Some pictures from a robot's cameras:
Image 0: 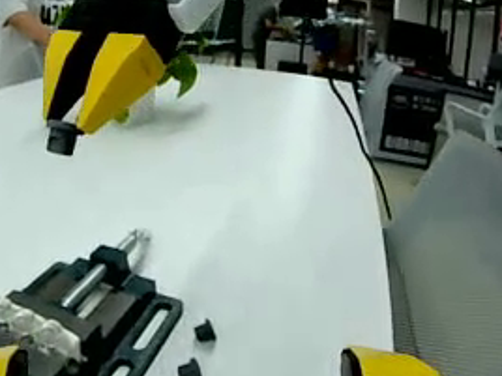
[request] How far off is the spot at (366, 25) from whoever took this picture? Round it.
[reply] 4.6 meters
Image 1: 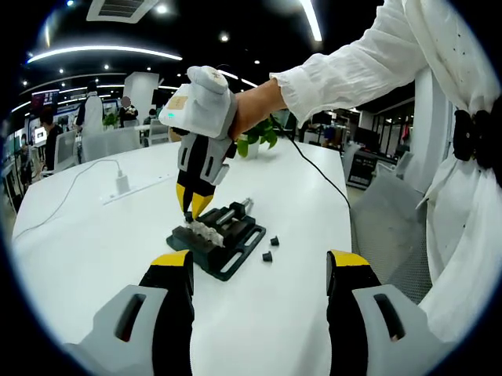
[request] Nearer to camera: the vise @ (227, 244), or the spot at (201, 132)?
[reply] the spot at (201, 132)
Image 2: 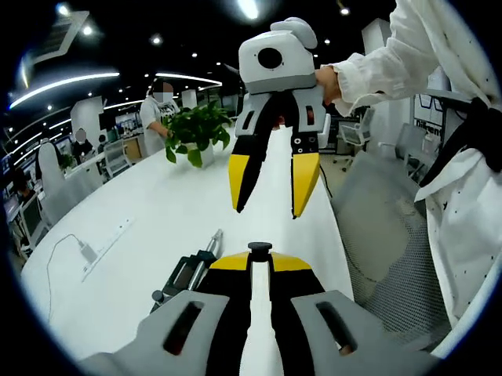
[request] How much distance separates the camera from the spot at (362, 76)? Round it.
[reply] 0.2 meters
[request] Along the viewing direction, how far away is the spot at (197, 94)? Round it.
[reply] 5.1 meters
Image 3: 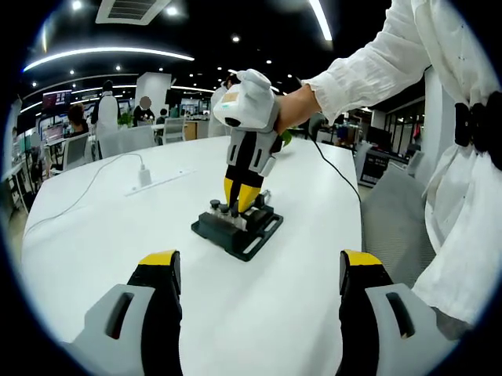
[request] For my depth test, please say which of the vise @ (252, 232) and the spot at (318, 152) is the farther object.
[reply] the spot at (318, 152)
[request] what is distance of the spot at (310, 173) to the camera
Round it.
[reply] 0.7 meters
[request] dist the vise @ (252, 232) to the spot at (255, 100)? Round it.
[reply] 0.2 meters
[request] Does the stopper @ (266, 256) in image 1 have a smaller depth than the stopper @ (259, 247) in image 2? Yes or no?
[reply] no
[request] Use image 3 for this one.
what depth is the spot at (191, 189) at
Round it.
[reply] 0.5 meters
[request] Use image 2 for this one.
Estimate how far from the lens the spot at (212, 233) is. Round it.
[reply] 0.4 meters
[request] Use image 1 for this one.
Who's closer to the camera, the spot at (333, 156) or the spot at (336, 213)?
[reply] the spot at (336, 213)
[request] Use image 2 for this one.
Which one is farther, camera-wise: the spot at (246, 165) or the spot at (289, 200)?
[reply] the spot at (289, 200)
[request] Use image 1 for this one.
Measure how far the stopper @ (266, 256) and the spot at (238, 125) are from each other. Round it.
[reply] 0.2 meters
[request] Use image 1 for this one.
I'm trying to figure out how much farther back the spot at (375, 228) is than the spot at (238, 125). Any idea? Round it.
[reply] 0.1 meters
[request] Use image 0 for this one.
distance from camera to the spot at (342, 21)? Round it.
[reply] 4.4 meters
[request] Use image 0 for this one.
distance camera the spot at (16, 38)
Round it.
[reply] 1.4 meters
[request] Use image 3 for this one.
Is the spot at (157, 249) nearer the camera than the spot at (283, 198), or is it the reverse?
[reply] the spot at (157, 249)
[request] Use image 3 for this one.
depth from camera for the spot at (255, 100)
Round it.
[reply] 0.2 meters
